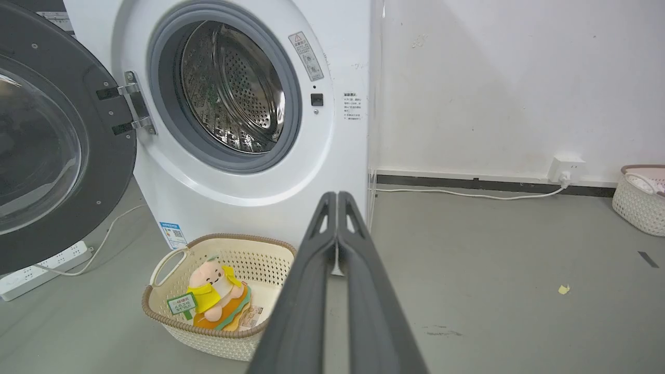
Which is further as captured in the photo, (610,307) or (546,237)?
(546,237)

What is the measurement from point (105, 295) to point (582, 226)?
147.7 centimetres

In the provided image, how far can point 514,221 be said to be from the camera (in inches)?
33.40

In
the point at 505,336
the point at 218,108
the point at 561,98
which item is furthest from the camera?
the point at 561,98

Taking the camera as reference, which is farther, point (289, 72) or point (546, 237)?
point (546, 237)

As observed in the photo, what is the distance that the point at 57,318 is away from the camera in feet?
2.06

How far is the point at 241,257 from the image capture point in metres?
0.66

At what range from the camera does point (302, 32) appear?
41.2 centimetres

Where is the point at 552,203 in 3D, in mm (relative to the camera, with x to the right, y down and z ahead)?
(821, 72, 914)

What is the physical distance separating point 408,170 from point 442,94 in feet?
1.02

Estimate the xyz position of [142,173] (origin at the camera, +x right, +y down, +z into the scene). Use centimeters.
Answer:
(-47.9, -2.6, 64.0)

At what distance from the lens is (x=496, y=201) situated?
3.120 ft

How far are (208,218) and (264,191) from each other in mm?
197

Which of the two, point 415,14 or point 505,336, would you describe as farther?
point 415,14

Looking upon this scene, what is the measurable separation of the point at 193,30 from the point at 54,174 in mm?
380

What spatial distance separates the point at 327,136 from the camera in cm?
49.1

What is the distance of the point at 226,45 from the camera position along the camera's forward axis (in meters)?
0.71

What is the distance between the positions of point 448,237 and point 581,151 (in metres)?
0.59

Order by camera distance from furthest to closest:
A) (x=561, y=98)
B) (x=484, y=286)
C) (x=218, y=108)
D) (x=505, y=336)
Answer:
(x=561, y=98), (x=218, y=108), (x=484, y=286), (x=505, y=336)

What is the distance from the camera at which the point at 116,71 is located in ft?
1.70

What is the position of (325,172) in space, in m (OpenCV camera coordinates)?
(-0.010, -0.023, 0.514)

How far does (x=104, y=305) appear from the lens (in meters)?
0.66

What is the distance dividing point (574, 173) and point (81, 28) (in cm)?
146.0
